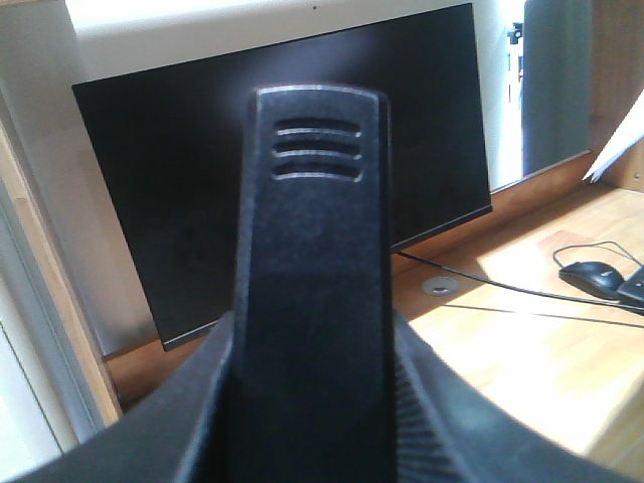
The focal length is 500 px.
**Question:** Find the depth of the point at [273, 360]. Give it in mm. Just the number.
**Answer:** 90

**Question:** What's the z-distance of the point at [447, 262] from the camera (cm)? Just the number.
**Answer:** 98.2

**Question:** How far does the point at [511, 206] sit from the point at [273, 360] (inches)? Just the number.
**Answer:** 43.2

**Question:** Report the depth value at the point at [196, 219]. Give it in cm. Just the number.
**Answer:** 64.1

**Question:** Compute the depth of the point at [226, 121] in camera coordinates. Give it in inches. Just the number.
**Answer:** 24.8

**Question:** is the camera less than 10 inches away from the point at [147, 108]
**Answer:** No

